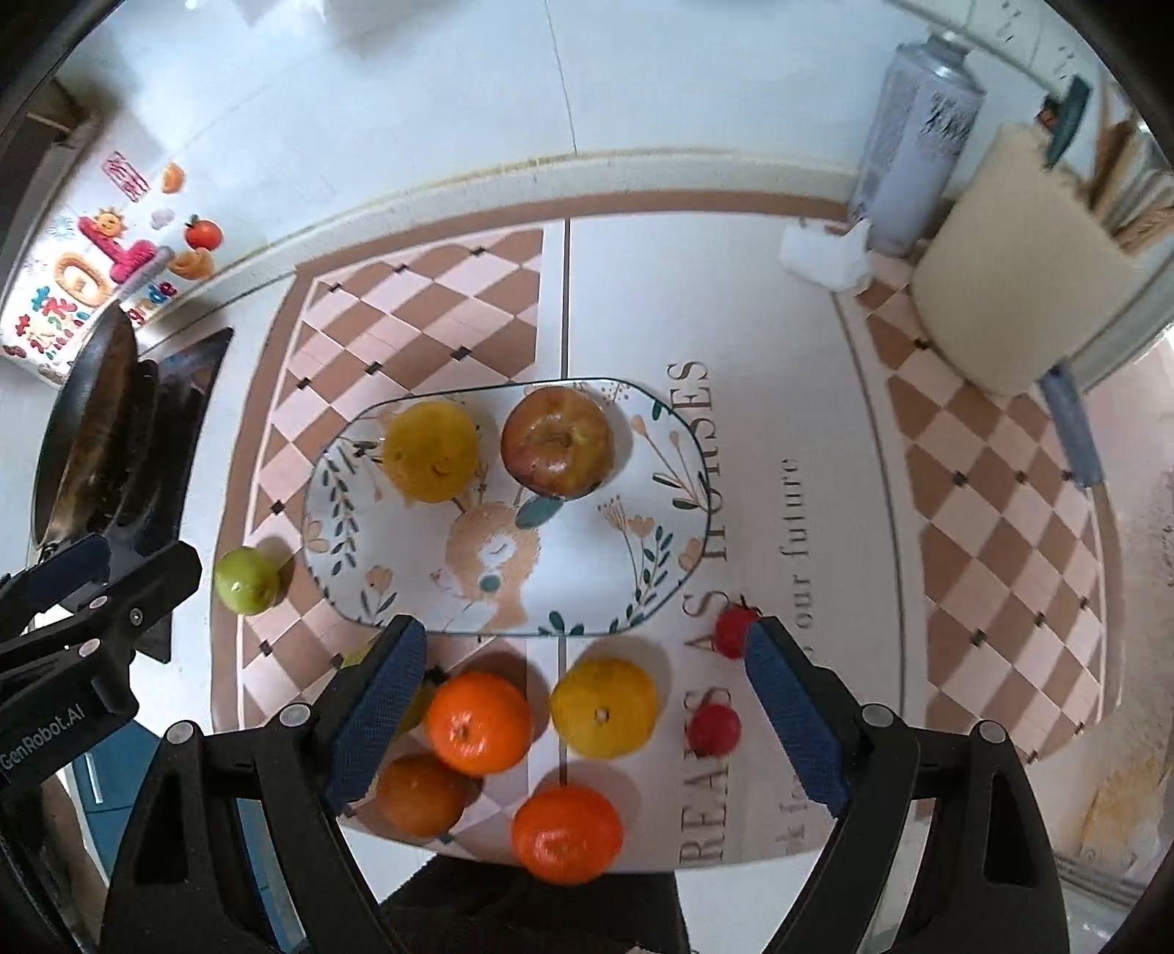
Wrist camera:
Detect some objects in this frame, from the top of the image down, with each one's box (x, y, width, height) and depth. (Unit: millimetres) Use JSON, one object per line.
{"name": "white crumpled tissue", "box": [779, 219, 93, 73], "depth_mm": 306}
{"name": "white oval plate", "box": [302, 379, 408, 257], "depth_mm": 281}
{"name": "red apple", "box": [501, 386, 114, 114], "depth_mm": 236}
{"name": "yellow orange fruit", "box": [382, 400, 97, 103], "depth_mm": 247}
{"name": "green lime", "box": [214, 547, 66, 69], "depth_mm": 264}
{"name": "red strawberry", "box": [712, 603, 49, 56], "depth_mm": 238}
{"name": "yellow orange fruit", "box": [550, 658, 107, 101], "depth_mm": 204}
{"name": "red apple", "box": [686, 702, 55, 55], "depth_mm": 223}

